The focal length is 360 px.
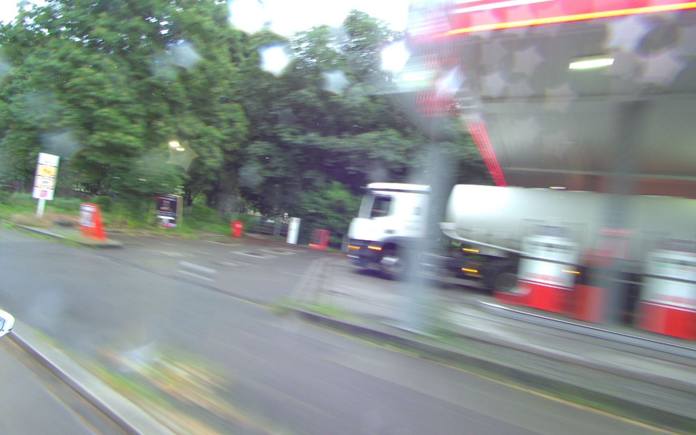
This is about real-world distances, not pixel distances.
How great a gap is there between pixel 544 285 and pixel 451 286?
170 inches

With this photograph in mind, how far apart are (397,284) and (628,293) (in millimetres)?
5937

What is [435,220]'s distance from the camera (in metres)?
5.09

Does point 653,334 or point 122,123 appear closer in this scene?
point 653,334

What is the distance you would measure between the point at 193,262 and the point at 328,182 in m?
12.5

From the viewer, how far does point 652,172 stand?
478 inches

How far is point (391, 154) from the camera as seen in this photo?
1837 cm

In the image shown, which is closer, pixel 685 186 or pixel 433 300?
pixel 433 300

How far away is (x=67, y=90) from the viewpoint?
13793 millimetres

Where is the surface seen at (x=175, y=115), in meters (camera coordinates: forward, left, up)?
(17.57, 8.56, 5.27)

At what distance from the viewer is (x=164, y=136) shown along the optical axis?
1542 cm

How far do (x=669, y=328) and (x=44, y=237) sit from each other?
15.1 meters

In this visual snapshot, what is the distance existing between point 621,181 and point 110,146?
1671cm

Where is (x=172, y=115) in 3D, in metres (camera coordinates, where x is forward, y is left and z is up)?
(17.48, 8.65, 5.28)

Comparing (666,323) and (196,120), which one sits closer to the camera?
(666,323)

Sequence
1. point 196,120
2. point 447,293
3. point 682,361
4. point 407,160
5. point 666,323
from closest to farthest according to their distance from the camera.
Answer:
1. point 682,361
2. point 666,323
3. point 447,293
4. point 196,120
5. point 407,160

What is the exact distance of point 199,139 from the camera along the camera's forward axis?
58.9ft

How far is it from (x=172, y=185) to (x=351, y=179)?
12.2 m

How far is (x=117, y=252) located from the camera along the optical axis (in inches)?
369

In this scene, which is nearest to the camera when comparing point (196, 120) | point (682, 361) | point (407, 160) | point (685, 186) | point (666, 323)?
point (682, 361)

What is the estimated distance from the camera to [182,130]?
1762 cm

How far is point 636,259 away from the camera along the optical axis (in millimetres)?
9262

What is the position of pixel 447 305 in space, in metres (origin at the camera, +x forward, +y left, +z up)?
(8.23, -2.26, -1.73)
